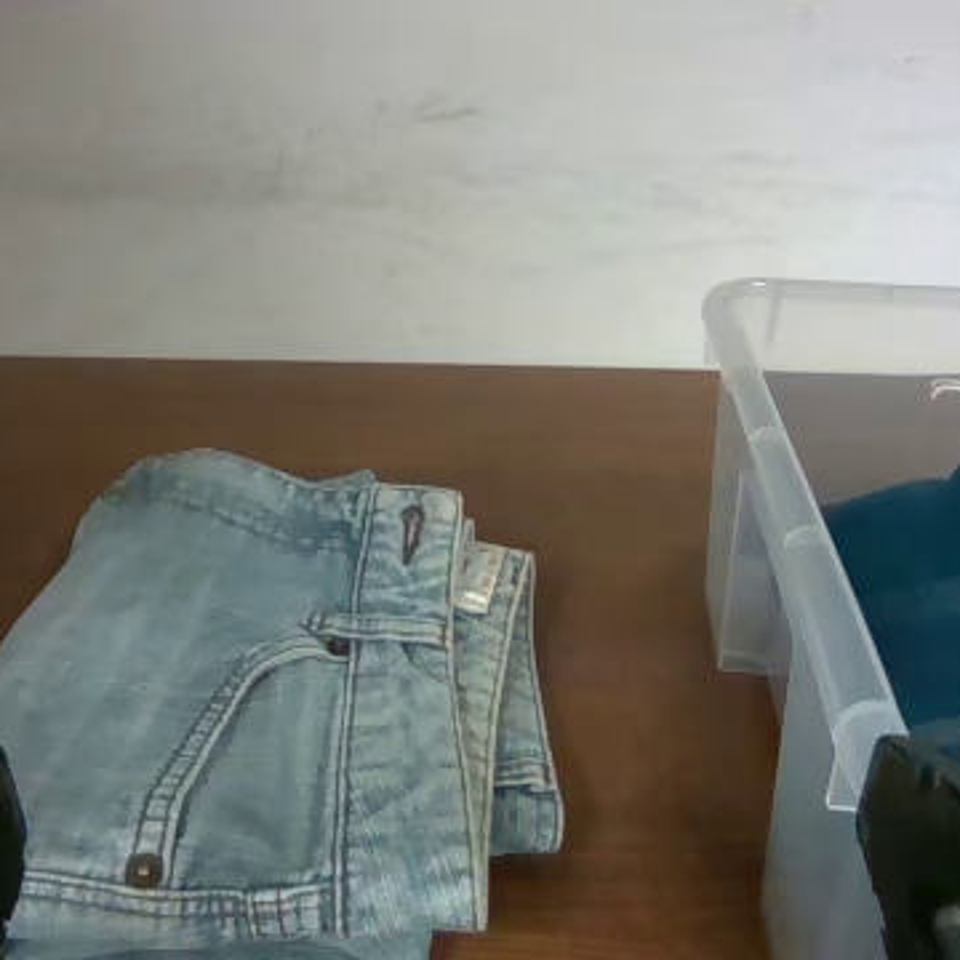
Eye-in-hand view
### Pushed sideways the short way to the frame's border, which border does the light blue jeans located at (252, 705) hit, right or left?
left

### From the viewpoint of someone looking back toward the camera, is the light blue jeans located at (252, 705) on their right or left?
right

